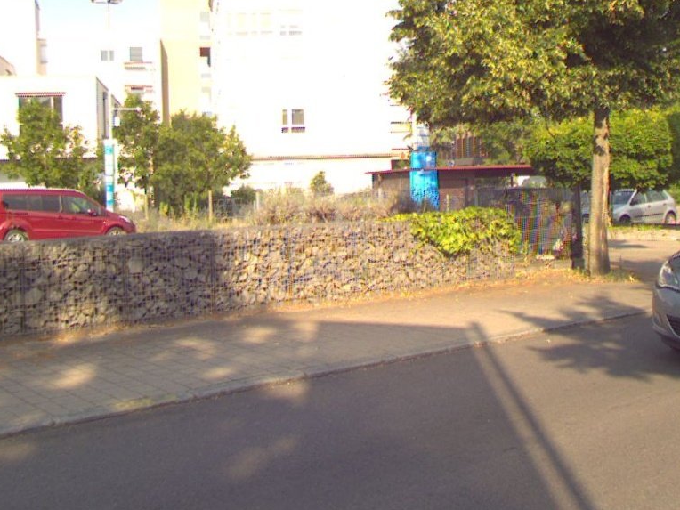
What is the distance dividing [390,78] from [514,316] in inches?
211

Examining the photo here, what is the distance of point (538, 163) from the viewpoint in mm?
26096

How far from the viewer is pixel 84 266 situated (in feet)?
26.3

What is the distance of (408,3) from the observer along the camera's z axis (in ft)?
41.2

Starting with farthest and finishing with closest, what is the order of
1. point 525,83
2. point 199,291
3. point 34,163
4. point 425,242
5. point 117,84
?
point 117,84 → point 34,163 → point 425,242 → point 525,83 → point 199,291

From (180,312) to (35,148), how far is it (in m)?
35.5

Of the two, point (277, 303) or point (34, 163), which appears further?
point (34, 163)

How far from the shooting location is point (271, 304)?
9491mm

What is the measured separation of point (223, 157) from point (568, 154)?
23.7 meters

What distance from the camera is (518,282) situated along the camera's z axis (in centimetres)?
1175

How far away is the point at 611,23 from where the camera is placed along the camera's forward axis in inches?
481

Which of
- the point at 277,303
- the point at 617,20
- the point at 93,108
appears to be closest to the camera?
the point at 277,303

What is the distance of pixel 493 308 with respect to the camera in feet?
31.2

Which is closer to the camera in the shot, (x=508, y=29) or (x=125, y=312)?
(x=125, y=312)

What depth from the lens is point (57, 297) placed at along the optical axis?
786cm

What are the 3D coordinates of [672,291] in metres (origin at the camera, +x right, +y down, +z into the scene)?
(2.63, 0.27, 7.26)

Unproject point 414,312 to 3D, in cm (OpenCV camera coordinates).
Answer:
(75, 56, 921)

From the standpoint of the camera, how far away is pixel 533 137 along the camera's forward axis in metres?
25.3

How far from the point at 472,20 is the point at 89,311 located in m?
5.63

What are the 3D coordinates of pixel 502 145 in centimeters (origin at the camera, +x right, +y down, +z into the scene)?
(1152, -756, 6340)

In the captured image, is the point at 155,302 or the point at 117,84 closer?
the point at 155,302

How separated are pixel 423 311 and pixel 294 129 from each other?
56.8 metres

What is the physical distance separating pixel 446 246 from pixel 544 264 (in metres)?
2.72
